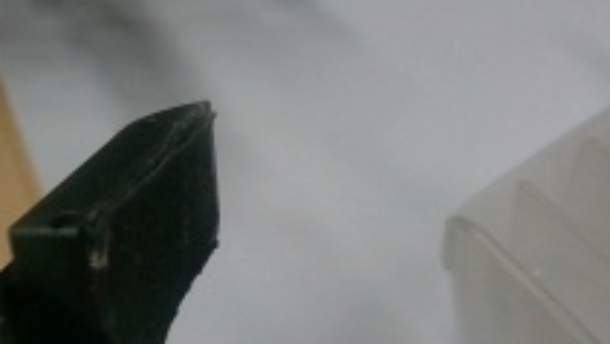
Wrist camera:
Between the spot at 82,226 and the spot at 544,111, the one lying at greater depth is the spot at 544,111.
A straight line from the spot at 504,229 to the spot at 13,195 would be 238 mm long.
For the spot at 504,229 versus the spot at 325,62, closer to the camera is the spot at 504,229.
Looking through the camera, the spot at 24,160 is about 340 mm away.
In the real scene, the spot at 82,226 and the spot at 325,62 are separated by 277 mm, point to point.
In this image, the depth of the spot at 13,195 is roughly 325 mm.
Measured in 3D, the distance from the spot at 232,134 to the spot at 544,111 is 149 mm.
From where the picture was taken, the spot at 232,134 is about 305 mm away.
